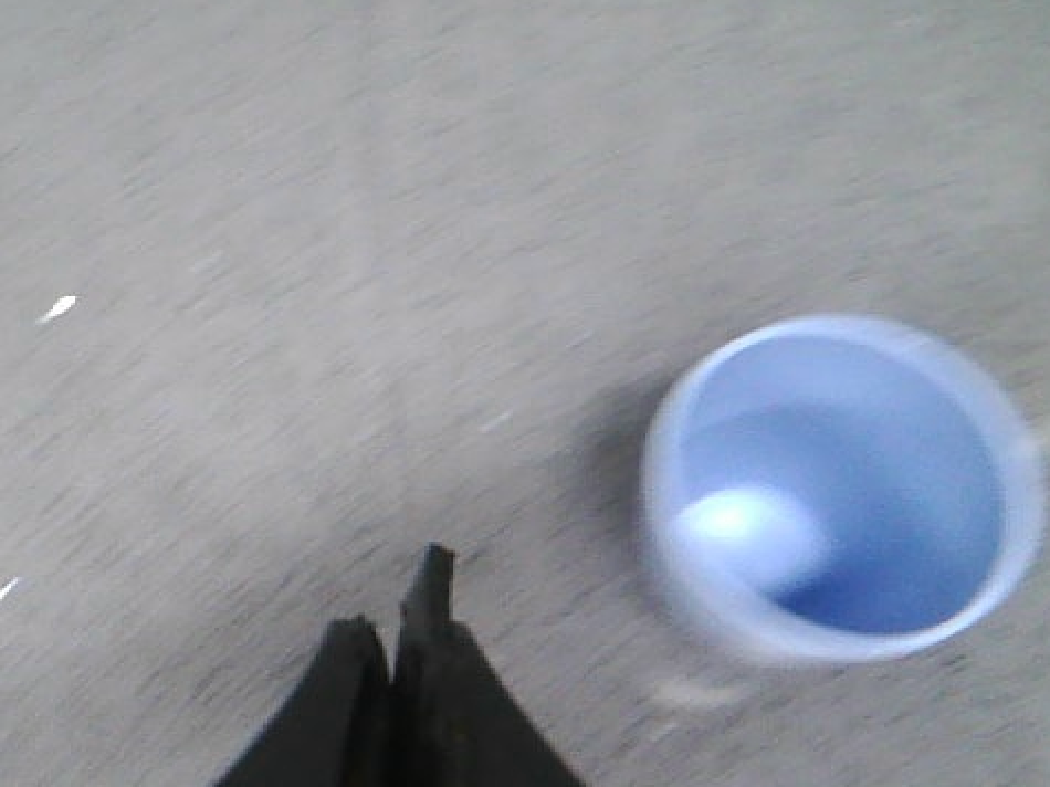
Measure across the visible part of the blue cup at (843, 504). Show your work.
True span ~ 7.7 cm
Opposite edges: (820, 317), (863, 661)
Apparent span = sqrt((863 - 820)**2 + (661 - 317)**2) = 347 px
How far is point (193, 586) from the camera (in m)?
0.356
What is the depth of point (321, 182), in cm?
39.6
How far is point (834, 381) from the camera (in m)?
0.264
